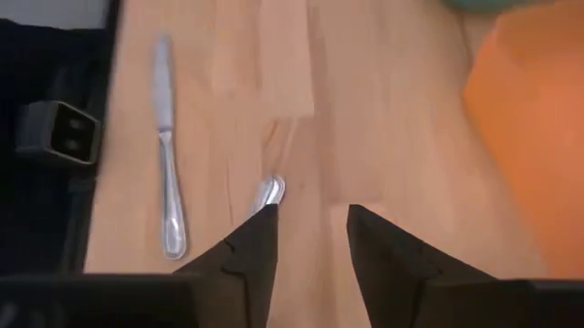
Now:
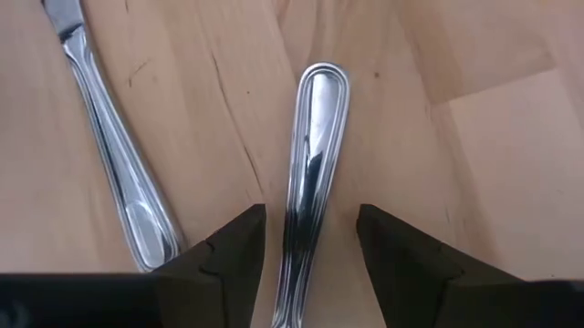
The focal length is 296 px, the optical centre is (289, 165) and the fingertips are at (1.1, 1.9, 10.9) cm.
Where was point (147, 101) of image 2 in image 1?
[190, 172]
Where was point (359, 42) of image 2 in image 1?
[296, 168]
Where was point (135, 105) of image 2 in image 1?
[184, 172]
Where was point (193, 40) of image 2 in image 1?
[220, 150]
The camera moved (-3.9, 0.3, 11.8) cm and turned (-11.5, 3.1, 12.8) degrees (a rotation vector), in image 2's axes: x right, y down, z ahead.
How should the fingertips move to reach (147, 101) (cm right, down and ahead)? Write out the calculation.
Match in image 1: (190, 172)
Lens distortion: small
Without the rotation = (190, 172) rotated by (11.5, -3.1, -12.8) degrees = (168, 137)
Shift in y = 137 - 101 = 36 px
Pixels from centre = 137 - 165 = -28 px
Depth = (focal length * move down - pixels from centre * move ahead) / shift = (296 * 0.3 - (-28) * 11.8) / 36 = (88.8 - (-330.4)) / 36 = 419.2 / 36 = 11.6 cm
Right of the camera = (x - centre x) * depth / focal length = (147 - 289) * 11.6 / 296 = -5.6 cm
Down from the camera = (y - centre y) * depth / focal length = (101 - 165) * 11.6 / 296 = -2.5 cm
Offset = (right, down, depth) - fingertips = (-5.6, -2.5, 11.6) - (1.1, 1.9, 10.9) = (-6.7, -4.4, 0.7) cm
Between the fingers? no
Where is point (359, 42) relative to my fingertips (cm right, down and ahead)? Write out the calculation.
Match in image 1: (296, 168)
Lens distortion: small
Without the rotation = (296, 168) rotated by (11.5, -3.1, -12.8) degrees = (274, 109)
Shift in x = 274 - 359 = -85 px
Pixels from centre = 274 - 289 = -15 px
Depth = (focal length * move right - pixels from centre * move ahead) / shift = (296 * (-3.9) - (-15) * 11.8) / (-85) = (-1154.4 - (-177)) / (-85) = -977.4 / (-85) = 11.5 cm
Right of the camera = (x - centre x) * depth / focal length = (359 - 289) * 11.5 / 296 = 2.7 cm
Down from the camera = (y - centre y) * depth / focal length = (42 - 165) * 11.5 / 296 = -4.8 cm
Offset = (right, down, depth) - fingertips = (2.7, -4.8, 11.5) - (1.1, 1.9, 10.9) = (1.6, -6.7, 0.6) cm
Between the fingers? no
